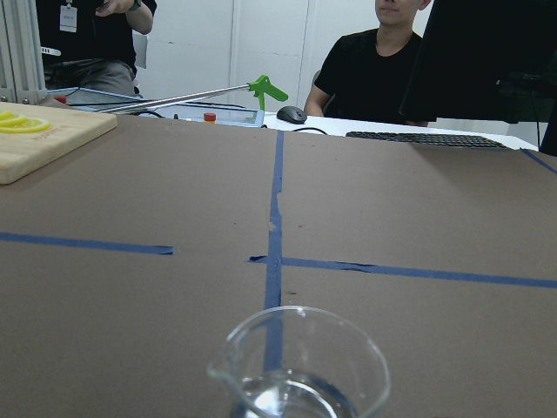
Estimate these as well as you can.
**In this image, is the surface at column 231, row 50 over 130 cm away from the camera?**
yes

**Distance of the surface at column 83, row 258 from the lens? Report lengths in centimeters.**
26.7 cm

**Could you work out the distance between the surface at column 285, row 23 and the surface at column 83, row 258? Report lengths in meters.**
2.347 m

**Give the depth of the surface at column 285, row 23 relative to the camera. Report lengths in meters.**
2.334 m

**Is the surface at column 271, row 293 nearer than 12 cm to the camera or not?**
no

